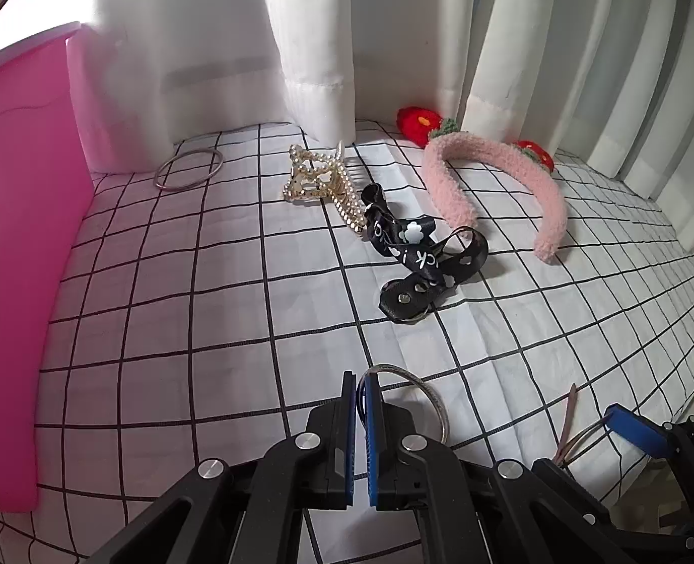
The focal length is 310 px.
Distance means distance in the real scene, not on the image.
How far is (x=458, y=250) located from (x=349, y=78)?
0.181 meters

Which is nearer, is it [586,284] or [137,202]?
[586,284]

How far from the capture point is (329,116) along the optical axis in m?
0.261

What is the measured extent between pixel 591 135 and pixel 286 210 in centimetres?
50.5

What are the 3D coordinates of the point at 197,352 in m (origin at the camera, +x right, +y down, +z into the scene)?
(-0.081, 0.037, 0.151)

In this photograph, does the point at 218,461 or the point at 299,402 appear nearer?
the point at 218,461

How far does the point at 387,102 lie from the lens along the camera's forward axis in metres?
0.321

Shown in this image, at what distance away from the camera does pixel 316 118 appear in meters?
0.266

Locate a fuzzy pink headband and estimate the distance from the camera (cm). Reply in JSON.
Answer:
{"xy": [521, 165], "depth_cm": 27.9}

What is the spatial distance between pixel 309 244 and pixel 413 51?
0.242 meters

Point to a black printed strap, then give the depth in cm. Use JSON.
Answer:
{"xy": [421, 255], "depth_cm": 17.5}

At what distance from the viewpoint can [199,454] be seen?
0.118 m

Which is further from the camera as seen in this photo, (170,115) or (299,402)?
(170,115)

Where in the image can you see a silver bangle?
(428, 394)

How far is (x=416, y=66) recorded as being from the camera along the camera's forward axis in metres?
0.269

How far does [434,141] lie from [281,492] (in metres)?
0.292

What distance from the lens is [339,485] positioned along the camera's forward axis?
5.9 centimetres

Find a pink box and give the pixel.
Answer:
[12, 269]

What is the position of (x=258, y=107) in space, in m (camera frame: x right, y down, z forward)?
(-0.104, -0.203, 0.309)

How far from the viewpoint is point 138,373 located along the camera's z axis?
13.9cm

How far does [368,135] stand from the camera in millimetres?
309
